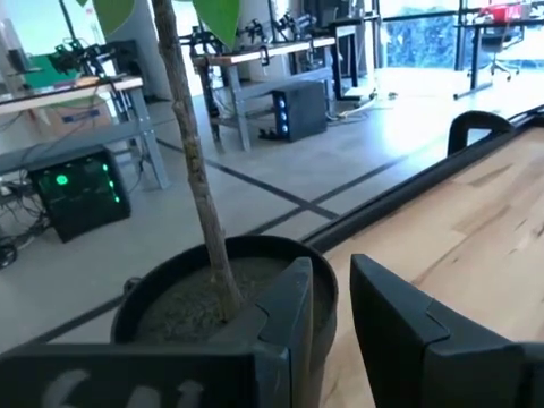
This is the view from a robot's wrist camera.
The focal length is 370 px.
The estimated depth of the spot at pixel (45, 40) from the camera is 3.51 m.
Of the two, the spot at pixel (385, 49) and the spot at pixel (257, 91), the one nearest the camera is the spot at pixel (257, 91).
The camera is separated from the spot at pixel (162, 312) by 0.22 m.
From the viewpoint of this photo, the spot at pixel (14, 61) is 2.52 m away.
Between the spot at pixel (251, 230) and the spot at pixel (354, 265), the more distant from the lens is the spot at pixel (251, 230).
